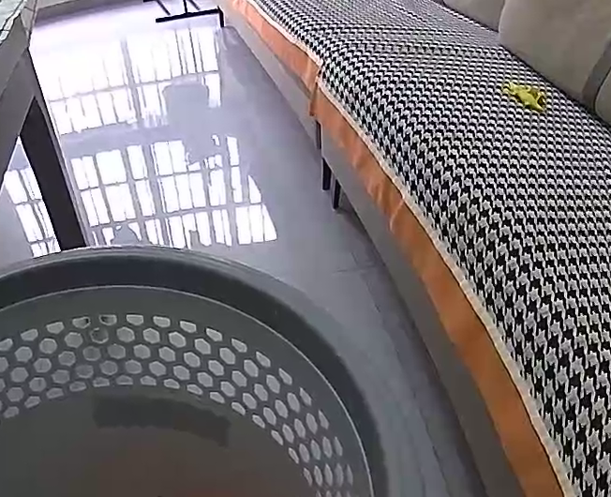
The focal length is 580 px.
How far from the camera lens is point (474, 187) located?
31.54 inches

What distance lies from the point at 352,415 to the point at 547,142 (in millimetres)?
882

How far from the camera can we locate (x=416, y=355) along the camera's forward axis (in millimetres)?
1171

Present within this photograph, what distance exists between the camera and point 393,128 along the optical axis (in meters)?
0.952

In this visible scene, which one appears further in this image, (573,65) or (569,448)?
(573,65)

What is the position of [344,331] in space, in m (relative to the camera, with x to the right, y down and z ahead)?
(0.016, 0.032, 0.231)

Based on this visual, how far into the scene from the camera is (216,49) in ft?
8.587

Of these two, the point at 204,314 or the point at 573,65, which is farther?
the point at 573,65

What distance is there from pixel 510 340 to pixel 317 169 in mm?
1167

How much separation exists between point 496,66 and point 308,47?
1.419ft

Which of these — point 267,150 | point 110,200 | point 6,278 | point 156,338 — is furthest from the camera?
point 267,150

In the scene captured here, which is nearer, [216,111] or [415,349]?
[415,349]

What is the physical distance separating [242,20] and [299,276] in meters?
1.150

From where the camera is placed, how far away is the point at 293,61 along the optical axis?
1390 mm

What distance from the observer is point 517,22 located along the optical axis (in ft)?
4.231

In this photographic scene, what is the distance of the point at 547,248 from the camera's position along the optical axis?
70.5 cm

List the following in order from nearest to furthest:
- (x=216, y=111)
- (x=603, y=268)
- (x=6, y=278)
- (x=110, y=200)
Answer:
(x=6, y=278) → (x=603, y=268) → (x=110, y=200) → (x=216, y=111)

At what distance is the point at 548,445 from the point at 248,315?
0.449 m

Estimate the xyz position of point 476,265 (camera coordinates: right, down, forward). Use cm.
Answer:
(22.2, 1.3, 72.4)

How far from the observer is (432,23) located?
1.463m

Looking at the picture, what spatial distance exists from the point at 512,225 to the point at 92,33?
9.552 feet

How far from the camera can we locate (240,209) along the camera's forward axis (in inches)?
62.51

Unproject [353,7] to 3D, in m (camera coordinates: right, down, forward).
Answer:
(0.176, -0.688, 1.559)
